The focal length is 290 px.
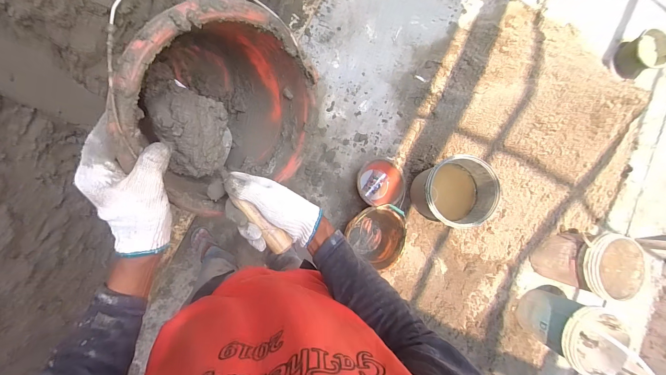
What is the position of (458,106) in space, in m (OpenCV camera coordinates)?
(0.613, -0.394, 1.412)

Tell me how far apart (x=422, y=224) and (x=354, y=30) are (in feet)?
3.518

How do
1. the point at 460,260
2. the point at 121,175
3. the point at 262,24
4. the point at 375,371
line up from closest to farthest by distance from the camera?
the point at 375,371, the point at 121,175, the point at 262,24, the point at 460,260

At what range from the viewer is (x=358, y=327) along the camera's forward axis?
376 millimetres

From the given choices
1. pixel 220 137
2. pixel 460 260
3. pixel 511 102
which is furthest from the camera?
pixel 460 260

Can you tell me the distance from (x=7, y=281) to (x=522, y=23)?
2.278 meters

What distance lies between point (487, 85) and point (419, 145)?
41.2cm

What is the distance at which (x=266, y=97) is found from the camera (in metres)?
0.528

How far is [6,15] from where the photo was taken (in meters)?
0.473

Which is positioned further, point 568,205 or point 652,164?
point 652,164

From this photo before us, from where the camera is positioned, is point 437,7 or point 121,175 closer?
point 121,175

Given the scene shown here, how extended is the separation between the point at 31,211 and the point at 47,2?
48.5cm

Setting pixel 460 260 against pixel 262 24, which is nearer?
pixel 262 24

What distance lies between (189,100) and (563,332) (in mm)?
1693

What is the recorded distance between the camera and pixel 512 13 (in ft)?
5.132

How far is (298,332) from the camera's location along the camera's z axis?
315mm

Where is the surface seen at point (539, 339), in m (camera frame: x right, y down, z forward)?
(1.053, 0.773, 1.476)

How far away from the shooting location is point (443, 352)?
14.59 inches

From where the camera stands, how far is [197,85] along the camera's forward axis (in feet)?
1.690

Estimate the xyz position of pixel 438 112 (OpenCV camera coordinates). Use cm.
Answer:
(52.9, -37.3, 145.0)

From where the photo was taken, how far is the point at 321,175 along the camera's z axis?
1468 mm

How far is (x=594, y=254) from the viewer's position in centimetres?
124.4

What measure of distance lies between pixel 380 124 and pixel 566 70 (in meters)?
0.824
